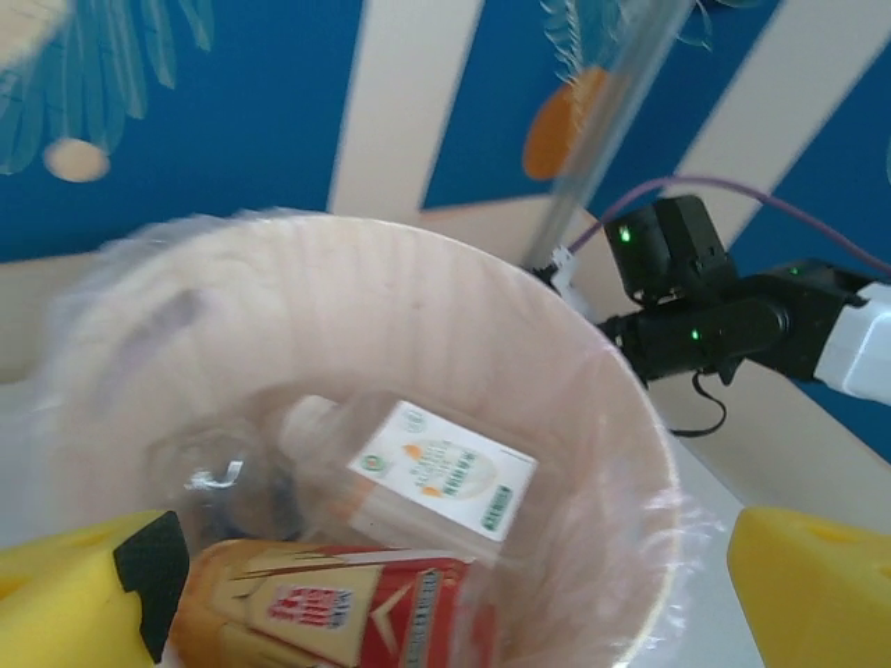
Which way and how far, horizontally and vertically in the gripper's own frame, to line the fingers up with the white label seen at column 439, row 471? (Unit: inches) The sideways and vertical offset from the gripper's axis to the white label seen at column 439, row 471 is 0.3 inches left and 4.7 inches down.
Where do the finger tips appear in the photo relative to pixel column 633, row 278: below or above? In the photo, the finger tips are below pixel column 633, row 278.
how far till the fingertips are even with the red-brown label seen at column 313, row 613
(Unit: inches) I'd say 3.2 inches.
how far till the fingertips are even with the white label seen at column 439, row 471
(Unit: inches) I'd say 6.3 inches.
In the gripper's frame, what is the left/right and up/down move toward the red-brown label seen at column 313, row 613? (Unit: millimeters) The gripper should go 56 millimeters left and 126 millimeters down.
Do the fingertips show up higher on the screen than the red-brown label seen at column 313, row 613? Yes.
